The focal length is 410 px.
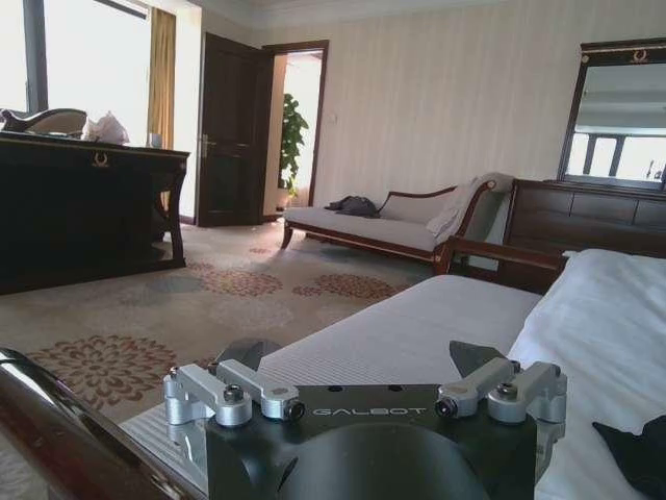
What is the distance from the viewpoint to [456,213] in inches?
120.29

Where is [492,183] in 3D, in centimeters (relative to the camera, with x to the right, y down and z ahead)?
(107.7, -49.3, 280.4)

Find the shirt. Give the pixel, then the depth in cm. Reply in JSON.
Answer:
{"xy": [635, 460], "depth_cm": 29.9}

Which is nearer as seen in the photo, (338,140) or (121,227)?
(121,227)

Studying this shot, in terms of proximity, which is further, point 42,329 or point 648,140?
point 648,140

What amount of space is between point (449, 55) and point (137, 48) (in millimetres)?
3359

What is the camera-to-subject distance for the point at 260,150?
4.885 m

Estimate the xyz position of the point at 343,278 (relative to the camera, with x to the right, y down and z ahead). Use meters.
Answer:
(0.066, 0.172, 3.112)

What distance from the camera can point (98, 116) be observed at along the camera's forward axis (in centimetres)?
240.4

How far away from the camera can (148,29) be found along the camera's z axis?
4442mm

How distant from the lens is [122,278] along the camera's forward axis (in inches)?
100.96

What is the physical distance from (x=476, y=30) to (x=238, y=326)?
3.135 metres

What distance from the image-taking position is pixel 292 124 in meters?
5.388

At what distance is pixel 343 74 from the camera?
4177 mm

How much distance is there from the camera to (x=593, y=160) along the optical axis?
3064 millimetres

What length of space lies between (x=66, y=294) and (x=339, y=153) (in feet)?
9.469

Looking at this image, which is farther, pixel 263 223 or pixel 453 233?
pixel 263 223

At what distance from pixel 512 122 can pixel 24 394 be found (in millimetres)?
3672
